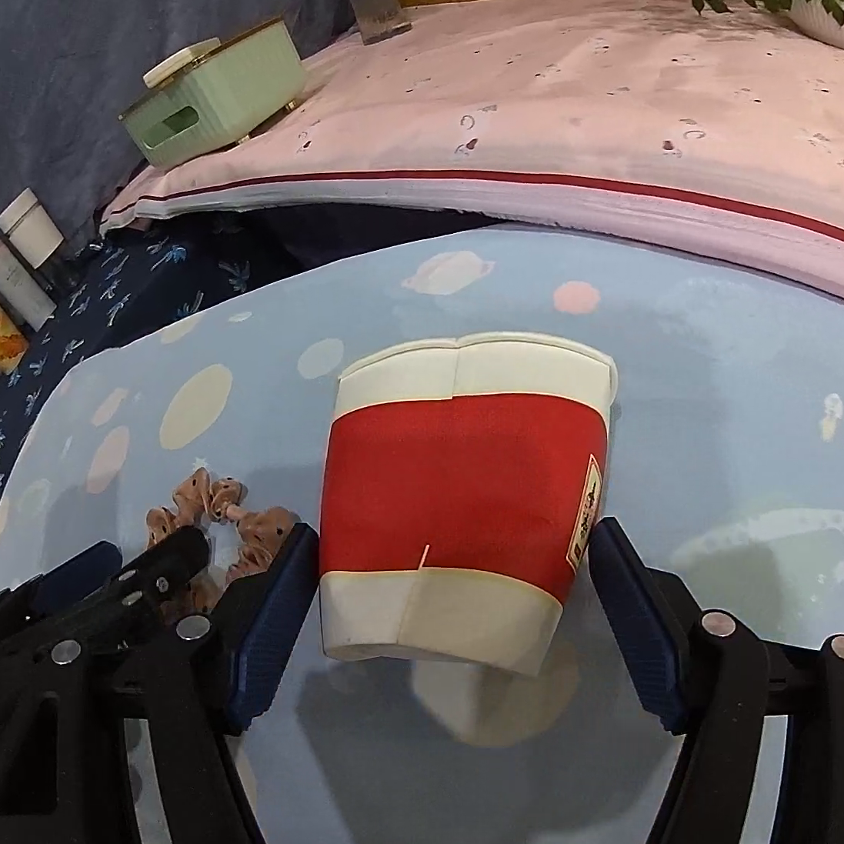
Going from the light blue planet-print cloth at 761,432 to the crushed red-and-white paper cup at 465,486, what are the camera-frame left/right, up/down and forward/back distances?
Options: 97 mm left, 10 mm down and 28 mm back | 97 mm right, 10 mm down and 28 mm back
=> 97 mm left, 10 mm down and 28 mm back
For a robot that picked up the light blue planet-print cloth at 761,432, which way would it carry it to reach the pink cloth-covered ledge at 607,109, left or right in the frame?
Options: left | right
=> left
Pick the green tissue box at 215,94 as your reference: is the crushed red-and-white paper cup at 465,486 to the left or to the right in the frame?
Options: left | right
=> right
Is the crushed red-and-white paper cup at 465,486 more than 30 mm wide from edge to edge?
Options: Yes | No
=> Yes
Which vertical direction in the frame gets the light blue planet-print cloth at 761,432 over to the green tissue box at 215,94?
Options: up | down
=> up
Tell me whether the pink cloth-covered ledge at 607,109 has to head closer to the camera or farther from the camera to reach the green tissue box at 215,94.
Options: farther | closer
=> farther
